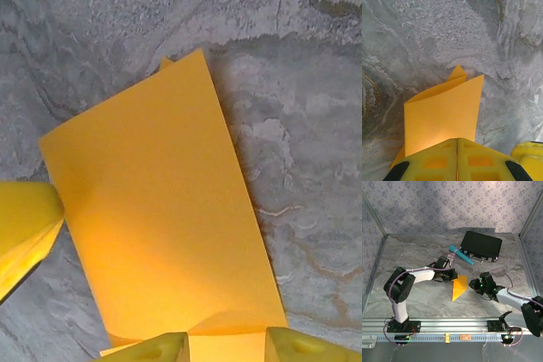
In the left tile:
the paper located at (154, 216) sideways distance from gripper	3cm left.
the paper located at (154, 216) forward distance from tips along the gripper's axis	8cm.
